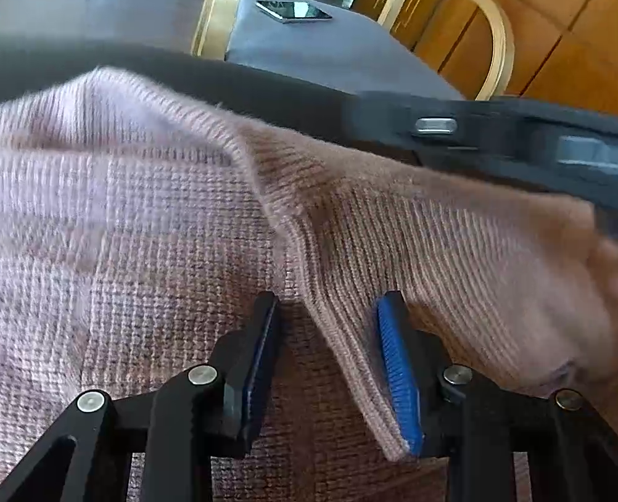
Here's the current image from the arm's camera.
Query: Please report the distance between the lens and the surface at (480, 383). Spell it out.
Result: Eight centimetres.
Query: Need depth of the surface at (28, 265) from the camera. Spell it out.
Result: Ten centimetres.
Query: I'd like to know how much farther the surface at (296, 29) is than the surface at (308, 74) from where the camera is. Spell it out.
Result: Eight centimetres.
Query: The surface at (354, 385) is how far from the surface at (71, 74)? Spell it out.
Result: Twenty-three centimetres.
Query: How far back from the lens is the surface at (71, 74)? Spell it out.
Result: Eighteen centimetres.
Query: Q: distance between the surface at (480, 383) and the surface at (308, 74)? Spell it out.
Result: Forty-seven centimetres.
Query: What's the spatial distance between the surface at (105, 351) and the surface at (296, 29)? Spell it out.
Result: Fifty-nine centimetres.
